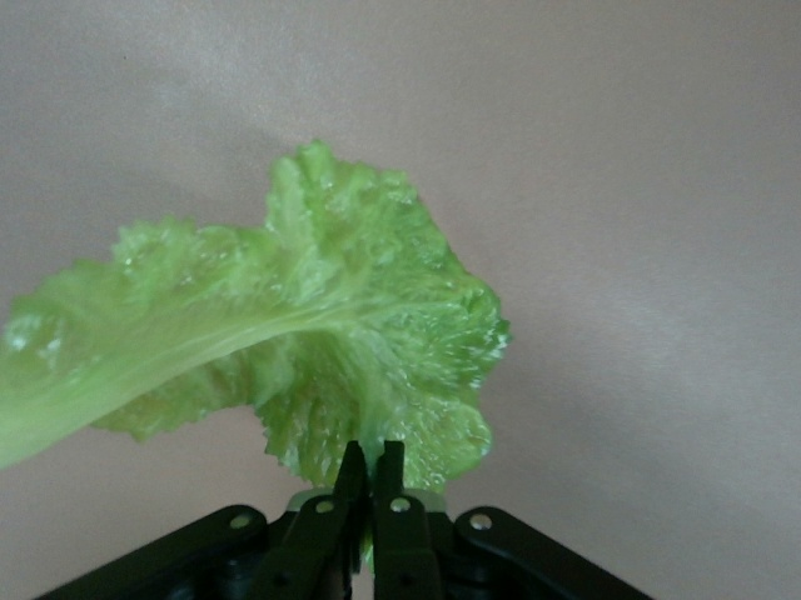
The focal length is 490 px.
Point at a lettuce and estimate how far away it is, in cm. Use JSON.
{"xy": [334, 318], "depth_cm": 14.3}
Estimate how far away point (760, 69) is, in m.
0.186
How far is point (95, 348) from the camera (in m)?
0.120
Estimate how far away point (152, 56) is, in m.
0.179
